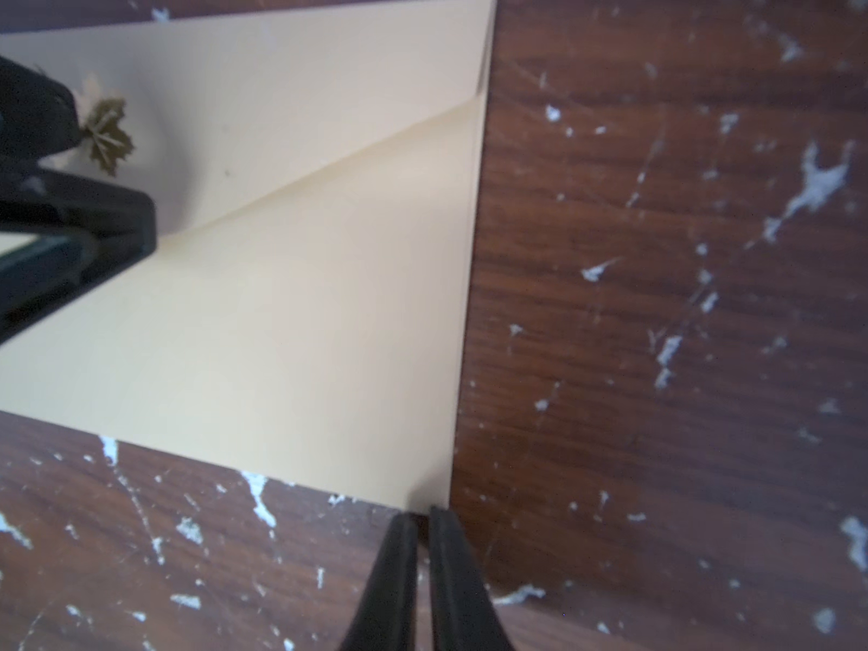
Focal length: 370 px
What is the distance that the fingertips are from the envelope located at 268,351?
5.7 cm.
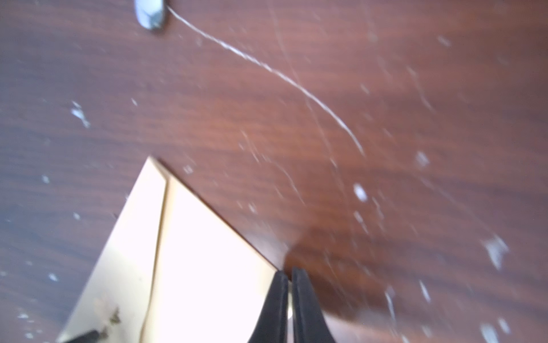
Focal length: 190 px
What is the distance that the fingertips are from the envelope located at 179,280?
6.3 cm.
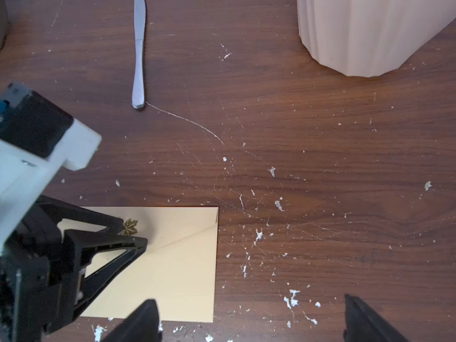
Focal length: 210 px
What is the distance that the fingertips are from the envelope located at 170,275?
17.2 cm.
